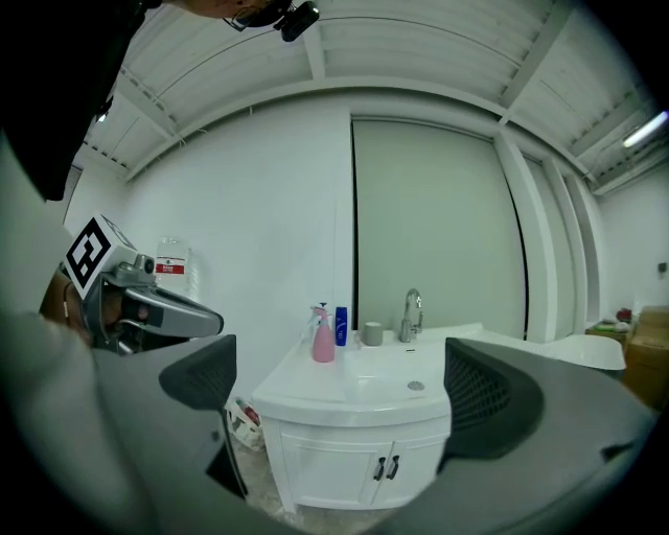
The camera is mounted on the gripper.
Q1. Is the pink spray bottle seen at (322, 338) or is pixel (200, 170) the farther one from the camera?
A1. pixel (200, 170)

Q2. What's the depth of pixel (379, 406) in this frame, in cm?
A2. 26.1

Q3. How far back from the lens is pixel (325, 153), in cm?
A3. 93.4

Q4. Depth ordering question: pixel (356, 377) in front of pixel (310, 277) relative to the camera?
A4. Yes

Q5. In the actual world, pixel (336, 370) is how far from the pink spray bottle seen at (322, 338), in cm?
A5. 12.5

Q6. Camera-wise, pixel (336, 370) or pixel (377, 230), which is closer?
A6. pixel (336, 370)

Q7. If I drew a straight line from pixel (356, 377) to pixel (379, 406), how long would it be, in cm?
A7. 26.0

